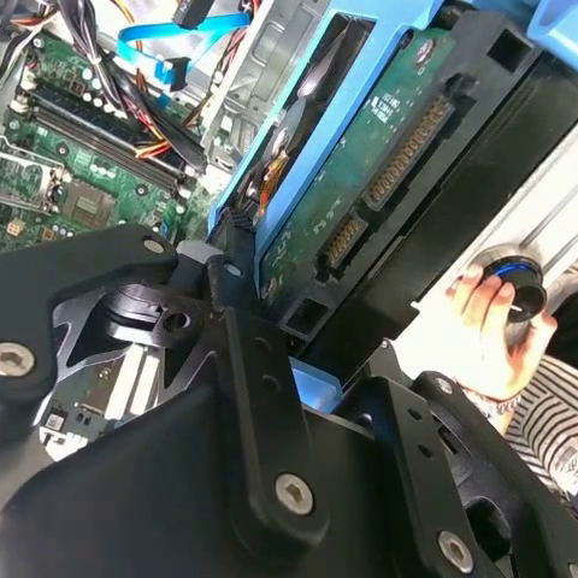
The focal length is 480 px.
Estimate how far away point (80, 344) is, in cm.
10.1
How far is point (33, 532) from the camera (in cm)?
5.1
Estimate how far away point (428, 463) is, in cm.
8.1
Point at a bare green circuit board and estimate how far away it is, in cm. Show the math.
Position in the image: (336, 187)
Endpoints: (263, 298), (439, 30)
Size in pixels = √((439 − 263)² + (298 − 30)²) = 321 px
Real size ≈ 7.1 cm
Distance from the camera = focal length × real size / size in pixels = 480 × 7.1 / 321 = 10.6 cm
